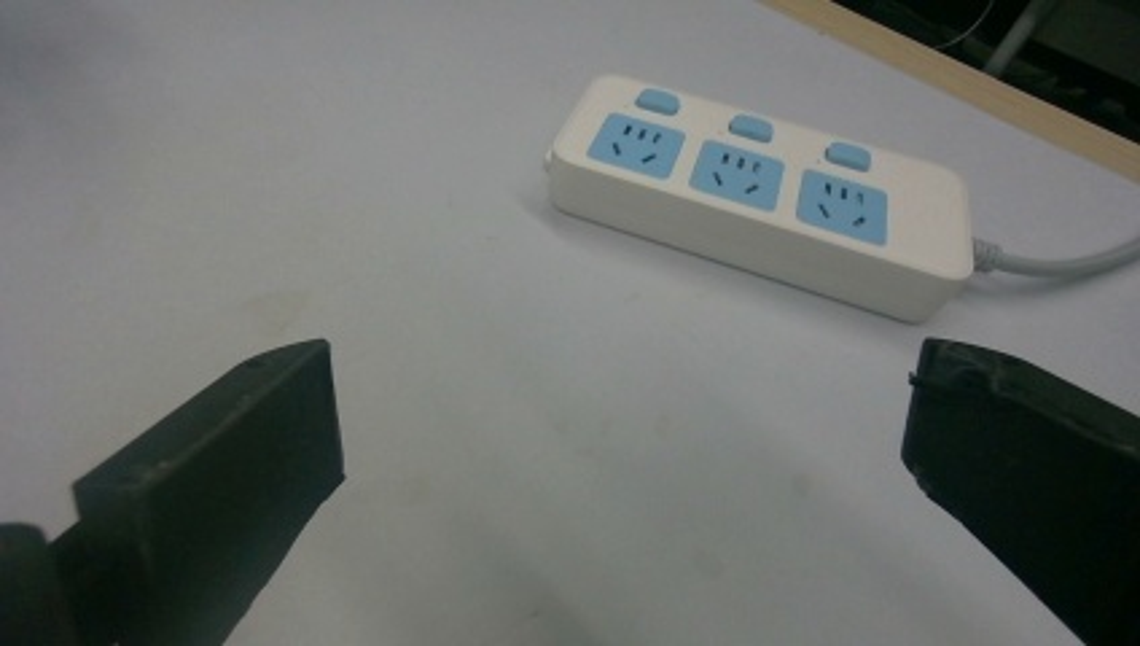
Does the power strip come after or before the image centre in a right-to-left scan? before
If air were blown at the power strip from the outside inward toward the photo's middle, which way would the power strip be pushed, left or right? left
